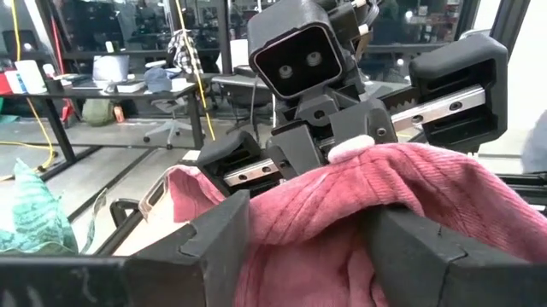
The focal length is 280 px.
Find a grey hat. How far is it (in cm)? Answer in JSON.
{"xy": [158, 82], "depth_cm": 231.7}
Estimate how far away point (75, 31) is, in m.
3.754
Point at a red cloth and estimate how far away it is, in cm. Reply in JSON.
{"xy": [308, 269], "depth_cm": 10.2}
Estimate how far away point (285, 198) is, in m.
0.095
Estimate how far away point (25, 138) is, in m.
3.882
